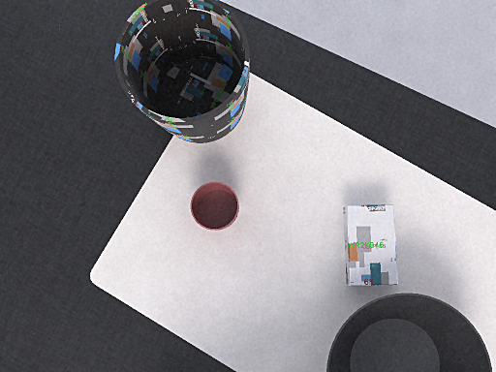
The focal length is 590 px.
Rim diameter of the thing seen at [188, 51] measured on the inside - 3.5 inches
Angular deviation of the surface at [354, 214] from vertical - 90°
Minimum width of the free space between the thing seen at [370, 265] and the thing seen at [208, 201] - 3.5 inches
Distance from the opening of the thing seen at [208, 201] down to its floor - 1.3 inches
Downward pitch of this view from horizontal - 83°
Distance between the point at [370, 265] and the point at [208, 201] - 5.8 inches
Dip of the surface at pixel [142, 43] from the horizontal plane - 87°
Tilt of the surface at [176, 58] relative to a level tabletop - 84°
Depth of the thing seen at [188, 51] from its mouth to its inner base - 4.4 inches
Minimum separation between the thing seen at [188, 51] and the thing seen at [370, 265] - 4.5 inches
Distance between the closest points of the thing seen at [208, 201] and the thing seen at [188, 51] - 1.4 inches
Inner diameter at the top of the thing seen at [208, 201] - 1.5 inches
